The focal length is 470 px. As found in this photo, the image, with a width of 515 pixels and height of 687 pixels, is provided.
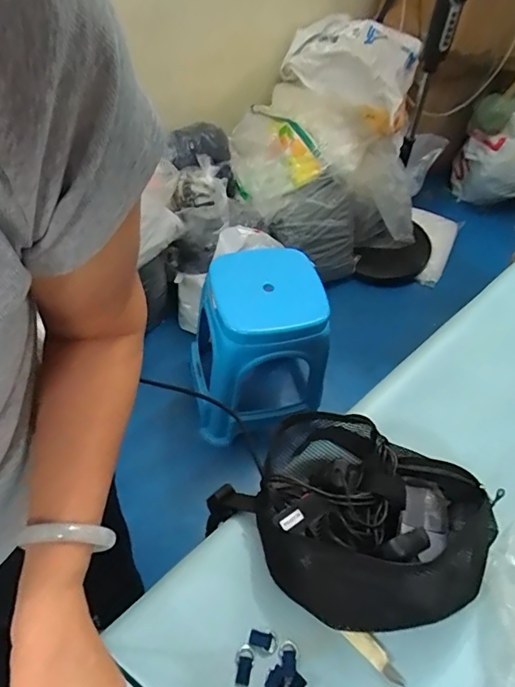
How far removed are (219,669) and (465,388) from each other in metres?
0.453

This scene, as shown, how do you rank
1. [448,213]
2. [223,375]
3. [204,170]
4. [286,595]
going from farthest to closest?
[448,213]
[204,170]
[223,375]
[286,595]

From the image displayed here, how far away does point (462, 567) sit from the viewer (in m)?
0.466

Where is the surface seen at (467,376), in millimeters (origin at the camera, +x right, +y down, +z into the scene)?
(296, 47, 663)

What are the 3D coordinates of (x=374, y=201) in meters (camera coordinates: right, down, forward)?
(0.382, -0.466, 1.541)

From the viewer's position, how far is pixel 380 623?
0.476 meters

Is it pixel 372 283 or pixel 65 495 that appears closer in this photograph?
pixel 65 495

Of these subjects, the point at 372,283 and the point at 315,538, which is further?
the point at 372,283

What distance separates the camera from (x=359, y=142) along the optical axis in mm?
1452

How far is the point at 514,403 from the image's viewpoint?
639 millimetres

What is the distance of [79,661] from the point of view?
28.3 centimetres

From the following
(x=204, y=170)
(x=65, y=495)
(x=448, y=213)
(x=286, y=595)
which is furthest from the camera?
(x=448, y=213)

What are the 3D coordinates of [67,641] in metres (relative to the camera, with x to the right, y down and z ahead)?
(-0.114, 0.179, 0.284)

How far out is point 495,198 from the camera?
188.5 centimetres

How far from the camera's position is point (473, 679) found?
0.460 metres

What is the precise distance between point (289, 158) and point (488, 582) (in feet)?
4.198

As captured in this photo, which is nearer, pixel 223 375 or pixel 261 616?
pixel 261 616

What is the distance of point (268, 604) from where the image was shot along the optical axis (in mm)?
483

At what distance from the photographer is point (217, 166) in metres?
1.479

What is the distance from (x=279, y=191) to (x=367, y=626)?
1245 mm

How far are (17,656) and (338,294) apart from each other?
4.943ft

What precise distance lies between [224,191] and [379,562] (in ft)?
3.916

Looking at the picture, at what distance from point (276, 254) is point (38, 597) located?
96.8cm
